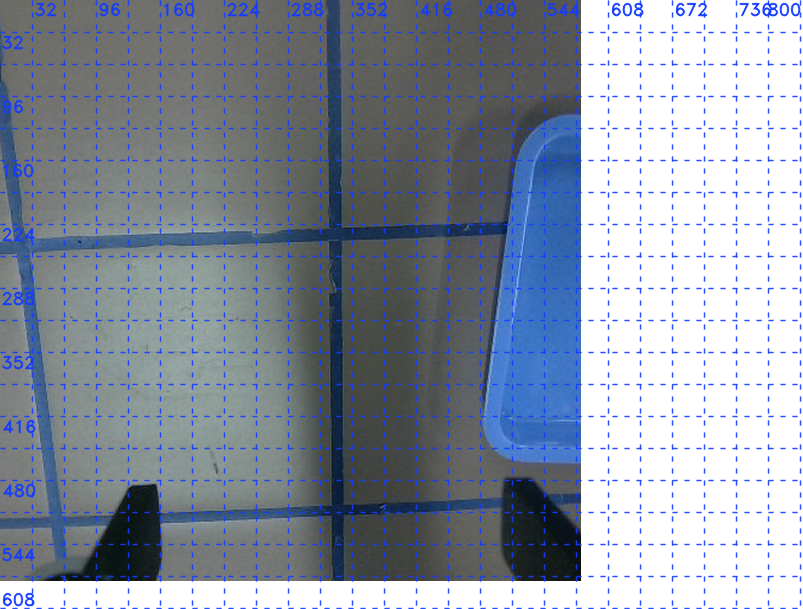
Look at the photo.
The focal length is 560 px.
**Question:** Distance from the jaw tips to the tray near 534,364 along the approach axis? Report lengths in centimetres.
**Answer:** About 29.9 cm

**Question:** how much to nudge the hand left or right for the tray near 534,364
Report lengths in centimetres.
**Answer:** Right 19.1 cm

